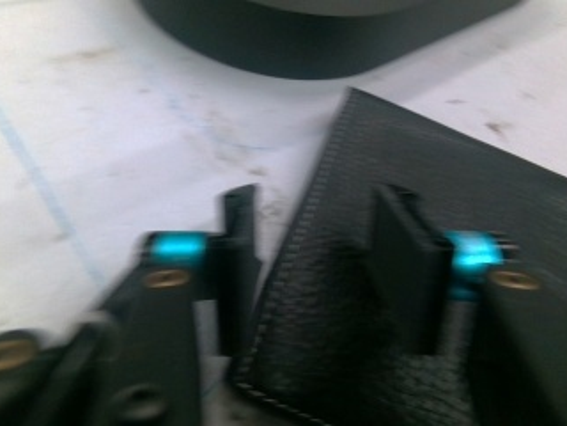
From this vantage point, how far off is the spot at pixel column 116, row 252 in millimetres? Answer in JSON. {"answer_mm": 111}
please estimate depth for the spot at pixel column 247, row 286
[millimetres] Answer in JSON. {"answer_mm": 82}
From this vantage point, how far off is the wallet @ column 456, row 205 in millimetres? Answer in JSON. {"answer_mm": 129}
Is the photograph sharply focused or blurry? The photograph is rather blurry, particularly around the gripper.
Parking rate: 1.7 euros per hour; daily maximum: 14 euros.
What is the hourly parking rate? 1.7 euros per hour
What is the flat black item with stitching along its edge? It appears to be a black leather wallet or a similar stitched leather item.
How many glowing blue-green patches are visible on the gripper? Two glowing blue-green patches are visible on the gripper.
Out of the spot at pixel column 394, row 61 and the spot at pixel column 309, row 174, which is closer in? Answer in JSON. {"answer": "spot at pixel column 309, row 174"}
